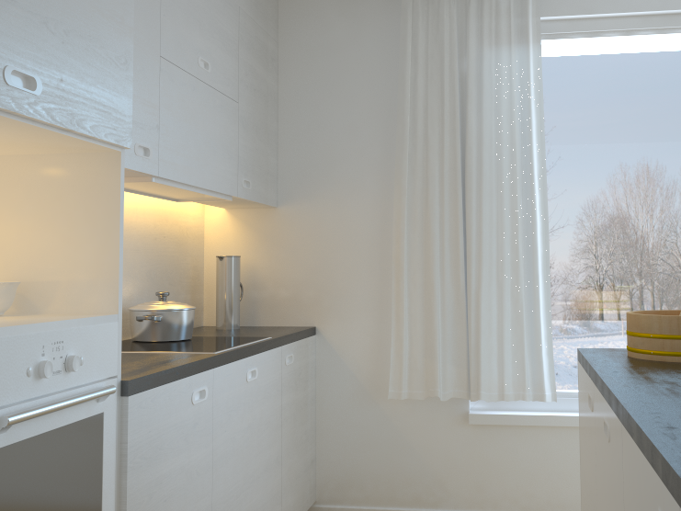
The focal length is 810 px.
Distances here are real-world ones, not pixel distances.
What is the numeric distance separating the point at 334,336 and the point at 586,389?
69.8 inches

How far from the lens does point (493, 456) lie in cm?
391

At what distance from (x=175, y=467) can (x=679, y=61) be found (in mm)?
2992

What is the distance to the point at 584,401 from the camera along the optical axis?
8.44 feet

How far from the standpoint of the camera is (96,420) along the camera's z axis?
6.67ft

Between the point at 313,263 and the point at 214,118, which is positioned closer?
the point at 214,118

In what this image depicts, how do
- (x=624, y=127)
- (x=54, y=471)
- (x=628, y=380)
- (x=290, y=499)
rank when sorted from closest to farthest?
(x=54, y=471) → (x=628, y=380) → (x=290, y=499) → (x=624, y=127)

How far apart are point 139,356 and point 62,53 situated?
4.00 feet

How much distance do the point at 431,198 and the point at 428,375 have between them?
842mm

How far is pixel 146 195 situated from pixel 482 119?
1607 mm

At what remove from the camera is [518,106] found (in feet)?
12.7

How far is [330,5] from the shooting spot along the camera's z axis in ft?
13.5

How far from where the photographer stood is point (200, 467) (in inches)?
103

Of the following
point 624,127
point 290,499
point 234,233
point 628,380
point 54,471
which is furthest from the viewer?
point 234,233

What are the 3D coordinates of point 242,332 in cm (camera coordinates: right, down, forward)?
(-45, 35, 378)

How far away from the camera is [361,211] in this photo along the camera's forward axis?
4063 millimetres

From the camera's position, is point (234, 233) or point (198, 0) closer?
point (198, 0)

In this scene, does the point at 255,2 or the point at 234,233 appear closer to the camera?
the point at 255,2

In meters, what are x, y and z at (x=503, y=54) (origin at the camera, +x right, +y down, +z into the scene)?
(0.78, -0.97, 3.85)

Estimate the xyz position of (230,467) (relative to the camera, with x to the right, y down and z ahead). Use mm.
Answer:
(-380, 732, 2891)

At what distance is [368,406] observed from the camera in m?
4.04

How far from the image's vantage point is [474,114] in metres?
3.87

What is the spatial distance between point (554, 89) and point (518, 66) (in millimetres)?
236
